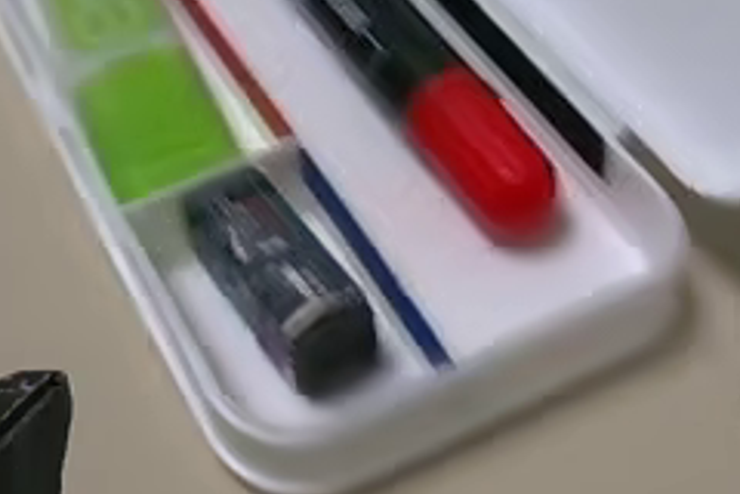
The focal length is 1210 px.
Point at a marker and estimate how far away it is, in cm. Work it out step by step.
Pixel: (411, 69)
Opposite edges: (362, 75), (424, 23)
Size in pixels = √((424 − 362)² + (75 − 23)²) = 81 px
True size ≈ 1.6 cm
Distance = focal length × true size / size in pixels = 1210 × 1.6 / 81 = 23.9 cm
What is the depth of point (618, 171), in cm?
21.5
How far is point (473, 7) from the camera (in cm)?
24.6
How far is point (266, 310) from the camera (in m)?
0.20
